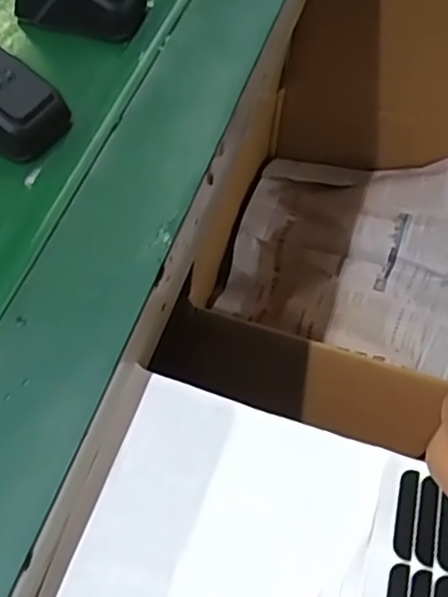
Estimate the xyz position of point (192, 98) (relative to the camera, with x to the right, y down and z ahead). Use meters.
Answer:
(-0.016, -0.103, 0.330)

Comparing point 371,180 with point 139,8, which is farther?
point 371,180

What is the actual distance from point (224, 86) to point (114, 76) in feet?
0.204

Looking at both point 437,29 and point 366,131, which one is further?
point 366,131

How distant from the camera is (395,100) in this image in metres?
0.798

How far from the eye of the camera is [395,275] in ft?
2.491

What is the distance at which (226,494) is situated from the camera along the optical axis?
26.0cm

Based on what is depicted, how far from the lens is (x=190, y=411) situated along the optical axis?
0.278 m

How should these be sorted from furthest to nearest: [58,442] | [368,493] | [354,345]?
1. [354,345]
2. [368,493]
3. [58,442]

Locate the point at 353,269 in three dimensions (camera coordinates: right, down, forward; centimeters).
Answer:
(15.3, -3.4, 75.9)

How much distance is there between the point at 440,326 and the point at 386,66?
1.033 feet

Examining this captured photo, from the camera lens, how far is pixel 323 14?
734mm

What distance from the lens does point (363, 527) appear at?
258 mm

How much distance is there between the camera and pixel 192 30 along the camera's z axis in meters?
0.361

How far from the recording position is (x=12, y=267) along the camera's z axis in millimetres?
281

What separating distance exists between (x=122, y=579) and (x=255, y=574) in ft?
0.166

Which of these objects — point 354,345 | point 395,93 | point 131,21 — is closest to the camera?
point 131,21

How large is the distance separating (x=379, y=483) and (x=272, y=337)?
15.07 inches

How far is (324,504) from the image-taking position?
26.2cm

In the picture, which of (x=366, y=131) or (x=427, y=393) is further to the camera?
(x=366, y=131)

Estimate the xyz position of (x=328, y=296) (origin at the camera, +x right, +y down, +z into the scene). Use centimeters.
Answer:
(12.3, -0.2, 75.2)

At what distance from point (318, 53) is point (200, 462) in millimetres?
638

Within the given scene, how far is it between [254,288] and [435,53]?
34.0cm
